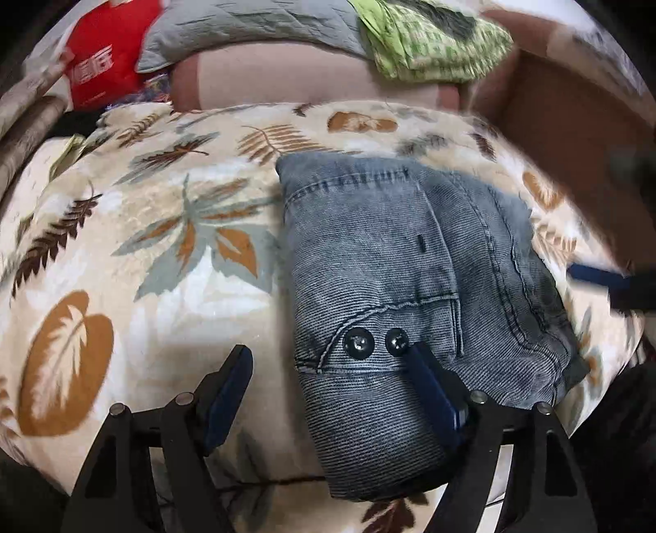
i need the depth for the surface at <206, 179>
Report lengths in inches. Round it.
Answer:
9
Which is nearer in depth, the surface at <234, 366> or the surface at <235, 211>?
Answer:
surface at <234, 366>
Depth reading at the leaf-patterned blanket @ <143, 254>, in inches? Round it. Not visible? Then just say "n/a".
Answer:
7
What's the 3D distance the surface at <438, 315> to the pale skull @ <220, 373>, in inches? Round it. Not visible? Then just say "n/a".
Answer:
n/a
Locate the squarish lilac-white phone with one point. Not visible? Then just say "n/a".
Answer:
n/a
